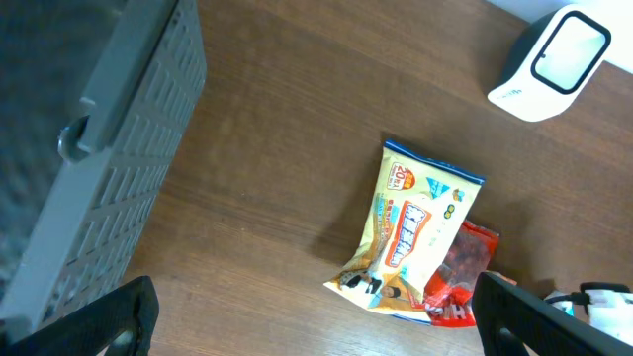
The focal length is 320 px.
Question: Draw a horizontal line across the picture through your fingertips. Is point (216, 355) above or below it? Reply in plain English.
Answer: Point (216, 355) appears below the fingertips in the picture.

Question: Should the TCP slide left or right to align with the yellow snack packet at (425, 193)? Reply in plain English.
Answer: To center on the yellow snack packet at (425, 193), the arm must translate right.

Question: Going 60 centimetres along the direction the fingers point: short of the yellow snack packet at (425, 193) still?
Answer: no

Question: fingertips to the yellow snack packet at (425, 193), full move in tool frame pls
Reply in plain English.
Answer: The hand-frame displacement from the fingertips to the yellow snack packet at (425, 193) is 14.0 centimetres right, 12.7 centimetres down and 29.6 centimetres forward.

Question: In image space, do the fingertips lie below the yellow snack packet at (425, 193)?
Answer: Yes.

